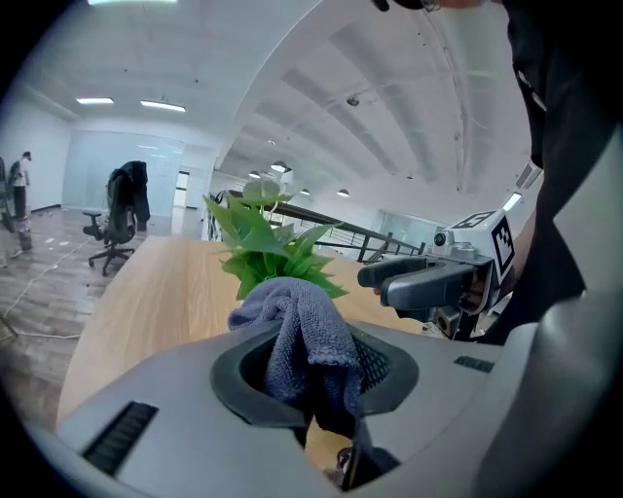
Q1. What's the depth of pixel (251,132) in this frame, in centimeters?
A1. 390.3 centimeters.

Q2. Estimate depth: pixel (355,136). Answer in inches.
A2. 138.4 inches.

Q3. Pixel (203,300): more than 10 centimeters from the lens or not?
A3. Yes.

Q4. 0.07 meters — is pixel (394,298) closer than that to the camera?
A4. No.

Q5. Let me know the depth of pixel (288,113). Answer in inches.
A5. 119.5 inches.

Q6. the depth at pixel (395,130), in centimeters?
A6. 281.3 centimeters.

